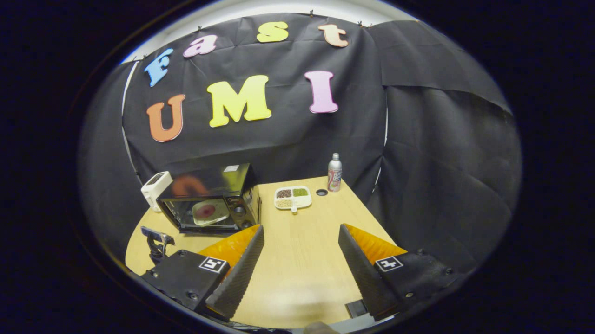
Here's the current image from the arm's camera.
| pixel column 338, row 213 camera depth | 53.1 centimeters. |
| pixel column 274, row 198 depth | 63.0 centimeters. |
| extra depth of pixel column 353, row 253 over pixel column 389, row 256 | 2.1 centimeters. |
